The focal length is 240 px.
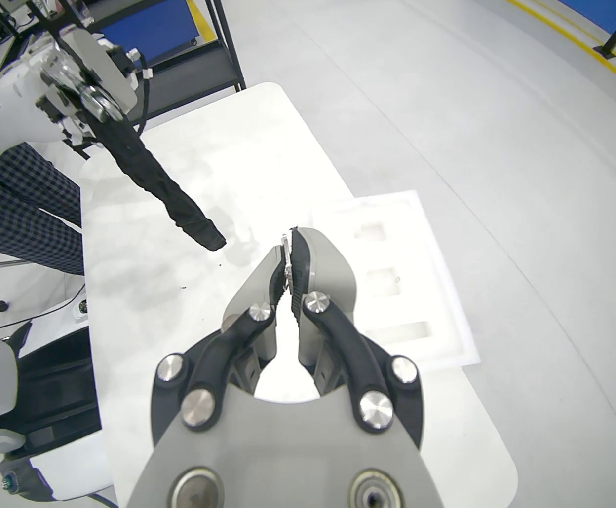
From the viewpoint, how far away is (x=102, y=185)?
56.2 cm

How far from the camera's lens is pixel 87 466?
0.569m

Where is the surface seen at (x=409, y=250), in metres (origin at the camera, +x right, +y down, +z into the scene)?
(0.177, -0.005, 0.428)

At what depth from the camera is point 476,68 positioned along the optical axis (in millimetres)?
1417

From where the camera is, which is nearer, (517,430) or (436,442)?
(436,442)

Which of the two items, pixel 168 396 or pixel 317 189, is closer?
pixel 168 396

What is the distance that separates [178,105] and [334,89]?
945 mm

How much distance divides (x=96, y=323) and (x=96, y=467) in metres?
0.489

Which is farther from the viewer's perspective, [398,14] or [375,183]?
[398,14]

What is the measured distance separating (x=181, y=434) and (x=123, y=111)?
0.779 feet

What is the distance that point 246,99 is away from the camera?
61.5cm

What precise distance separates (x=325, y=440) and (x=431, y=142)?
1512 millimetres

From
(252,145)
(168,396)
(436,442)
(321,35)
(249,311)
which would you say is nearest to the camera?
(168,396)

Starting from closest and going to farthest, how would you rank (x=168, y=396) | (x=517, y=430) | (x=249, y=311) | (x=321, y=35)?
(x=168, y=396) < (x=249, y=311) < (x=517, y=430) < (x=321, y=35)

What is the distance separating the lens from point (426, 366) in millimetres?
377

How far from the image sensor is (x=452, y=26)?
1557mm

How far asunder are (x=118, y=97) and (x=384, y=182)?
1185mm

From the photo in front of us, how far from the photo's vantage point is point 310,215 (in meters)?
0.491

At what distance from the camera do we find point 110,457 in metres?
0.367

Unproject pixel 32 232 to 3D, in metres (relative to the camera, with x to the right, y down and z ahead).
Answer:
(-0.850, -0.066, 0.640)

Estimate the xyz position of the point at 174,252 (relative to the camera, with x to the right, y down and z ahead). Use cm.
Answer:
(-28.2, -0.3, 48.4)

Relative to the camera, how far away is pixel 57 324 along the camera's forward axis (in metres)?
0.675

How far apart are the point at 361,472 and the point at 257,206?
1.616 feet
